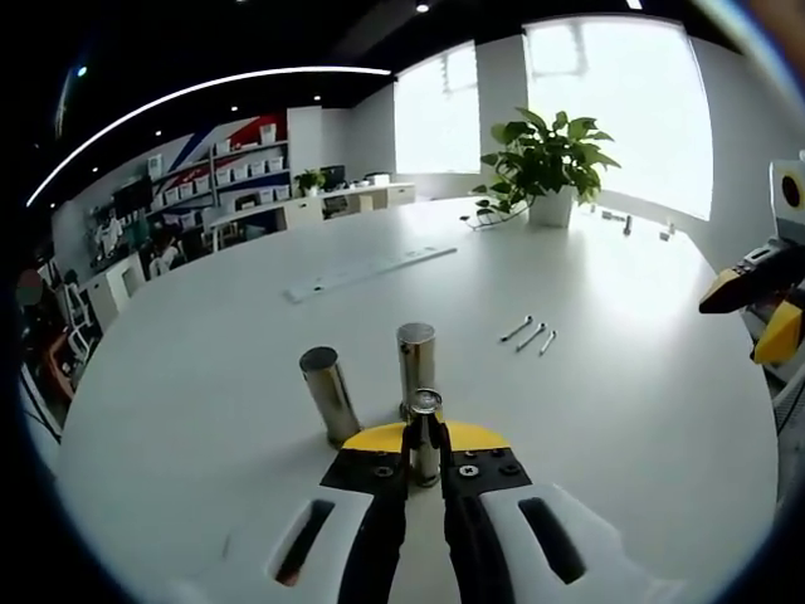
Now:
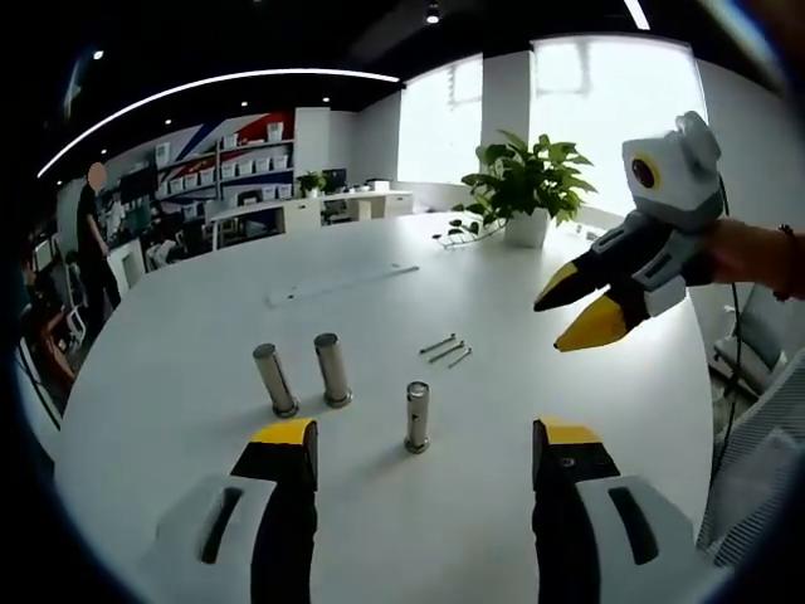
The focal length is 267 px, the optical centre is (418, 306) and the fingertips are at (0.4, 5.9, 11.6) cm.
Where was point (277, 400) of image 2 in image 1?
[334, 427]
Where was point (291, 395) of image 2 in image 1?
[355, 418]
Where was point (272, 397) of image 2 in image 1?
[327, 422]
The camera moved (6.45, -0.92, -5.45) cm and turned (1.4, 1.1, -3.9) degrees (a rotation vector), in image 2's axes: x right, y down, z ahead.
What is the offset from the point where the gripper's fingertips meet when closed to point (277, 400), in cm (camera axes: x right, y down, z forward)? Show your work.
Match in image 1: (334, 427)
Lens distortion: too large to triangulate
Depth ≈ 18.8 cm
Right of the camera ≈ -11.7 cm
Down from the camera ≈ 7.8 cm
From the fingertips = (right, down, depth) − fingertips = (-11.7, 7.8, 18.8) − (0.4, 5.9, 11.6) = (-12.1, 1.9, 7.2) cm
Between the fingers? no
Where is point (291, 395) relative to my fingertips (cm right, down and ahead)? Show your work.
Match in image 1: (355, 418)
Lens distortion: too large to triangulate
Depth ≈ 19.8 cm
Right of the camera ≈ -10.8 cm
Down from the camera ≈ 7.6 cm
From the fingertips = (right, down, depth) − fingertips = (-10.8, 7.6, 19.8) − (0.4, 5.9, 11.6) = (-11.2, 1.7, 8.2) cm
Between the fingers? no
